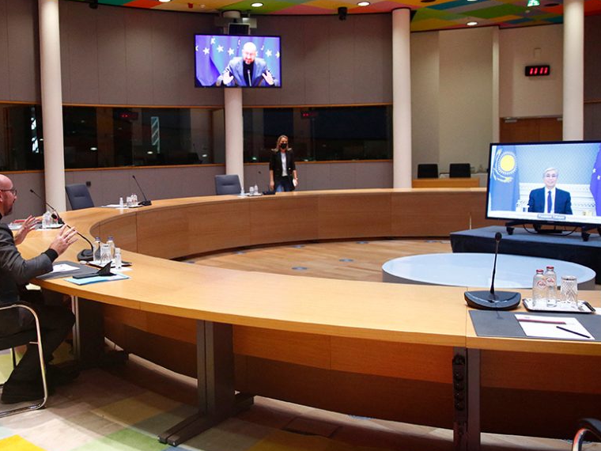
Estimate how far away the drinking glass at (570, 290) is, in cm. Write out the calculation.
Edge pixels: (571, 275), (570, 306)
True span across the line of sight ~ 12.9 cm
Span in the image = sqrt((571 - 570)**2 + (306 - 275)**2) = 31 px
Focal length ~ 630 px
Distance = focal length * true span / span in the image = 630 * 12.9 / 31 = 262.2 cm
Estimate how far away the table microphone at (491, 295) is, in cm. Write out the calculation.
Edge pixels: (496, 232), (496, 311)
True span across the line of sight ~ 32.9 cm
Span in the image = 311 - 232 = 79 px
Distance = focal length * true span / span in the image = 630 * 32.9 / 79 = 262.4 cm
